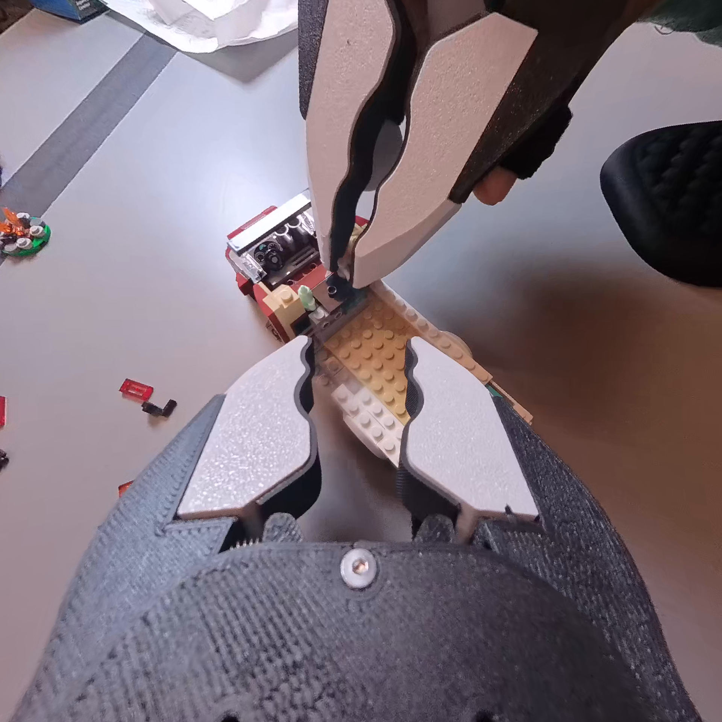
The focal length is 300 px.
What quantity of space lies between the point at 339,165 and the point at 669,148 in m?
0.244

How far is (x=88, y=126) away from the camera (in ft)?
0.833

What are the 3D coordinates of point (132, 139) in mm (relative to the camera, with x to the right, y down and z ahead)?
(-187, -181, 247)

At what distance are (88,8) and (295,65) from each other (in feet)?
0.770

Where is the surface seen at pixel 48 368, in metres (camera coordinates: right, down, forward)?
(-0.184, 0.004, 0.178)

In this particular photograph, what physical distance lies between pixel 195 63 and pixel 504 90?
13.61 inches

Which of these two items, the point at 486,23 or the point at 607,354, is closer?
the point at 486,23

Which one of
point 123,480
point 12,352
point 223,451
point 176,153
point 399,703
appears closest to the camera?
point 399,703

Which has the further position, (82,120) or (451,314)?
(82,120)

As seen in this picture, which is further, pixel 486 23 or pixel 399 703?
pixel 486 23

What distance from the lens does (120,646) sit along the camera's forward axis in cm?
4.1

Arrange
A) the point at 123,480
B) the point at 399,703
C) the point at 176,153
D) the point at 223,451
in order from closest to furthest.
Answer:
1. the point at 399,703
2. the point at 223,451
3. the point at 123,480
4. the point at 176,153

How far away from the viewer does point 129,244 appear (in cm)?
20.9

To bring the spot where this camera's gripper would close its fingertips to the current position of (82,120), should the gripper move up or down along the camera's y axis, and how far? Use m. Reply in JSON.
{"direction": "up", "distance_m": 0.195}

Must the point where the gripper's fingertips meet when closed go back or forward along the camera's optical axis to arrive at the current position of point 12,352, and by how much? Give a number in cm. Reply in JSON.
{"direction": "forward", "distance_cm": 3.8}

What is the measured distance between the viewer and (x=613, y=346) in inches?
6.96

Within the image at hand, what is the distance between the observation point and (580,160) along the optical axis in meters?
0.230

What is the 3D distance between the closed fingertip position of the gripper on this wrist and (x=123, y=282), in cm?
17.0

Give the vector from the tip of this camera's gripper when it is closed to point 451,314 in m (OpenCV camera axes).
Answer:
(0.056, -0.020, 0.043)

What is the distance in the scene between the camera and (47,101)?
267mm

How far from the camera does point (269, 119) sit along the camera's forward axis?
0.254m

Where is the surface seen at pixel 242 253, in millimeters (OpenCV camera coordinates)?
(-59, -53, 150)

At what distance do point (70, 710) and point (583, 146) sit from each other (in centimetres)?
35.5

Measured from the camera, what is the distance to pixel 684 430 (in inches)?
6.28

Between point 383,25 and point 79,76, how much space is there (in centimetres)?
36.4

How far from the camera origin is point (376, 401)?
149 mm

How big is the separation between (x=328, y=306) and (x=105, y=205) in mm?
209
